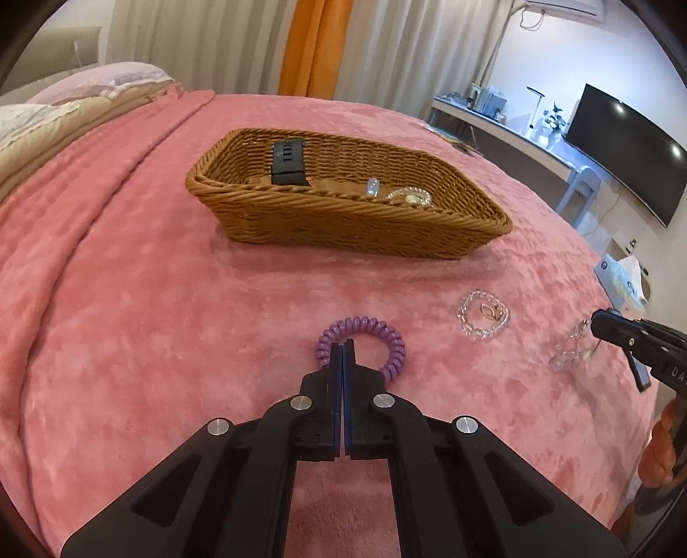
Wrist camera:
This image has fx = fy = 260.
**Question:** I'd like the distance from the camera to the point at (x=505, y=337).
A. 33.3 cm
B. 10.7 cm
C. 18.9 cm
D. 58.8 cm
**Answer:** C

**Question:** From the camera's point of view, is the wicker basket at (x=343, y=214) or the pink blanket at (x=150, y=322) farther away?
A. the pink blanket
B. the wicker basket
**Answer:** B

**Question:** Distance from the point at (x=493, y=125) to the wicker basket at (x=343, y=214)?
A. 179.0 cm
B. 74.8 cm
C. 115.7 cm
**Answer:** A

